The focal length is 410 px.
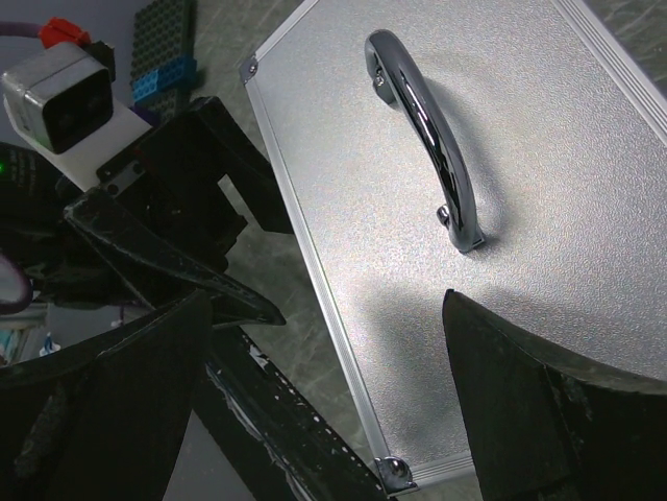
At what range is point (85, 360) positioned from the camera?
0.08m

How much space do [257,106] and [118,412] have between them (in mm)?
196

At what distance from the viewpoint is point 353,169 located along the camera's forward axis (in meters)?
0.20

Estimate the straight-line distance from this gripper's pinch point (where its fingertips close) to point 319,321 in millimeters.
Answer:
254

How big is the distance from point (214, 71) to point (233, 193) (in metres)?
0.19

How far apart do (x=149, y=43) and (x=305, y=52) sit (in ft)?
1.66

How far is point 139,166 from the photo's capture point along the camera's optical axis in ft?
0.79

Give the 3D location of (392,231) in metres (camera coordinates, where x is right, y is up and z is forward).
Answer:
(0.023, 0.008, 0.184)

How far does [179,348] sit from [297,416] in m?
0.31

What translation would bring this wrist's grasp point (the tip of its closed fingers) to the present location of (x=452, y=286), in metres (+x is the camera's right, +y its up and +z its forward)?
(0.050, 0.003, 0.016)

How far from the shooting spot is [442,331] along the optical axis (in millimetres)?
166

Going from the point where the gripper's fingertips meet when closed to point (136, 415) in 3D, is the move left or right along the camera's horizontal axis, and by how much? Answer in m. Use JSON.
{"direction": "left", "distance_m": 0.043}

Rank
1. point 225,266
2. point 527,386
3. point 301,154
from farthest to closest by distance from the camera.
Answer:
point 225,266
point 301,154
point 527,386

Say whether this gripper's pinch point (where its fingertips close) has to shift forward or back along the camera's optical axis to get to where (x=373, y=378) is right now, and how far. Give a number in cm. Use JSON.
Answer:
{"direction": "forward", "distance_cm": 3.0}

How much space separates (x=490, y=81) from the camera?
168 millimetres

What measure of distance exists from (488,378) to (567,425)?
1.44 inches

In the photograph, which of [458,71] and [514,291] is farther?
[458,71]

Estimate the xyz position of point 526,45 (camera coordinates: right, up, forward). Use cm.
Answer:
(7.4, 8.1, 16.1)

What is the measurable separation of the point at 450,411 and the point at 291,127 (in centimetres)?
16.2

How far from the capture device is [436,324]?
0.549 feet

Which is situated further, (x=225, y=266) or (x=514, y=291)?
(x=225, y=266)

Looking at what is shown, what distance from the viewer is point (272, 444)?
408 mm

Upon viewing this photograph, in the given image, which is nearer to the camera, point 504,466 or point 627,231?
point 504,466

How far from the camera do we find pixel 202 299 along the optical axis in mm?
139

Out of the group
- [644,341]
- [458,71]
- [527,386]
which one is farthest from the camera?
[458,71]

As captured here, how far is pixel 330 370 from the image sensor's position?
0.38 metres

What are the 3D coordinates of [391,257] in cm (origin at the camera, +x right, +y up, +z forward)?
(2.2, -0.4, 18.2)
